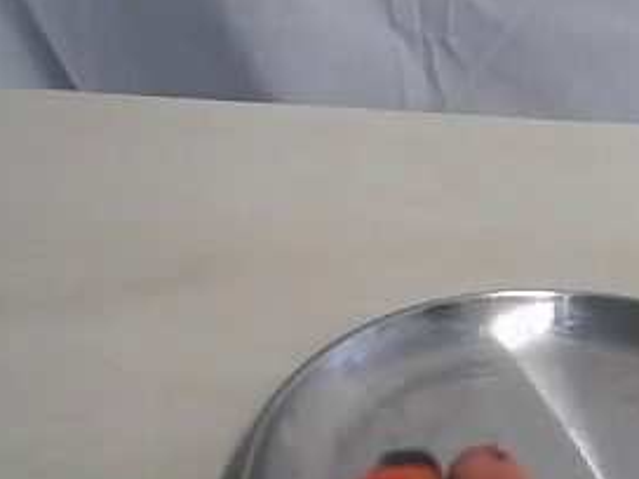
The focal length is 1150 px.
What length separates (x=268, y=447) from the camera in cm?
41.4

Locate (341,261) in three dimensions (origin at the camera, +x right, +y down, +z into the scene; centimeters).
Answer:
(1.1, 1.1, 56.6)

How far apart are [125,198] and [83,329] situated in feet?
0.413

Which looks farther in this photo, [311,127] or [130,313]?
[311,127]

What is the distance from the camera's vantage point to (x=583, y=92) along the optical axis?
2.845ft

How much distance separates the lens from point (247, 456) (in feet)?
1.328

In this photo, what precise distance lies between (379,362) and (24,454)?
13.7cm

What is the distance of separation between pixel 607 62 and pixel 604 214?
26.9 cm

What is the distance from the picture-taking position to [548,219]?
61.6 centimetres

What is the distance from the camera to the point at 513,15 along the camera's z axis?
0.841 meters

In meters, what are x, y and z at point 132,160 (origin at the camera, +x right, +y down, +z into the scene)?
(-0.103, -0.044, 0.655)

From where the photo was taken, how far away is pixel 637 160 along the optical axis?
69.1 centimetres

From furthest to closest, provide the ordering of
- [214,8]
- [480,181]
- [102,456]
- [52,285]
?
[214,8]
[480,181]
[52,285]
[102,456]

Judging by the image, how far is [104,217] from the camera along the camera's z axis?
23.43 inches

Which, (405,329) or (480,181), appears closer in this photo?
(405,329)

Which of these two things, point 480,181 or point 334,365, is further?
point 480,181

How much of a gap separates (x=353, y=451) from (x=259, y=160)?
27.0 cm

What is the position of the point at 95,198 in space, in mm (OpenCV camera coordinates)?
(-115, -21, 613)

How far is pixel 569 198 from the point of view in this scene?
2.102ft

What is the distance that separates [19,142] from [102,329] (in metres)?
0.203

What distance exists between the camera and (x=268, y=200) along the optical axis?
62.0 cm

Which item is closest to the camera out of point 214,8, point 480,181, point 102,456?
point 102,456

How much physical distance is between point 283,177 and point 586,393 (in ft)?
0.798
